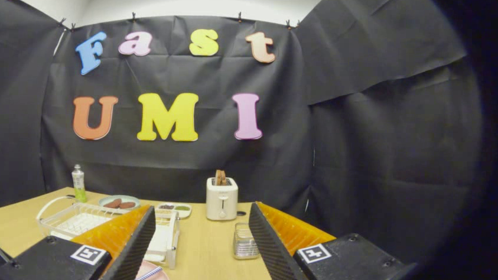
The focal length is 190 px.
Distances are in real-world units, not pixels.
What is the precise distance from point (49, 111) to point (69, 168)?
1.507ft

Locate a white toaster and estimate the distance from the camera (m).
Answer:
[221,199], 0.689 m

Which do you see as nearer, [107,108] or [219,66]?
[107,108]

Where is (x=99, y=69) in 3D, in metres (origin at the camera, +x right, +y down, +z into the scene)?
(-0.901, -0.514, 0.831)

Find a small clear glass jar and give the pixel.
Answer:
(245, 241)

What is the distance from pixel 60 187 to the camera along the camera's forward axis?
2.303 feet

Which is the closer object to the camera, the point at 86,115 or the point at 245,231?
the point at 245,231

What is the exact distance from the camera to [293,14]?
1312 millimetres

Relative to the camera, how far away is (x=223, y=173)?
2.626 ft

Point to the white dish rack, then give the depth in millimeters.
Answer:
[168, 237], 358 millimeters

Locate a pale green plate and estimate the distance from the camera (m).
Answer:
(119, 202), 0.679 m

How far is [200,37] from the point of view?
41.59 inches

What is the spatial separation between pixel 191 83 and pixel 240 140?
1.559ft

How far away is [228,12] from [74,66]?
4.041ft

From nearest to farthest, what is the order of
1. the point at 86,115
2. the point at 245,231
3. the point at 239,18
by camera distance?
the point at 245,231 < the point at 86,115 < the point at 239,18

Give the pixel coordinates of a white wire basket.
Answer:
[70,220]

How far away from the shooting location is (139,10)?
0.938 m

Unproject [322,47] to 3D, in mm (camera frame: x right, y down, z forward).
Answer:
(505, -636, 993)

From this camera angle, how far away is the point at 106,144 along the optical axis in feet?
2.778

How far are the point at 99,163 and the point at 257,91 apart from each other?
106.2 cm

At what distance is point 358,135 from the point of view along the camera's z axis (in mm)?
813

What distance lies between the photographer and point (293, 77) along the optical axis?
1202 millimetres

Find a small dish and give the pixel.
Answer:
[180, 208]
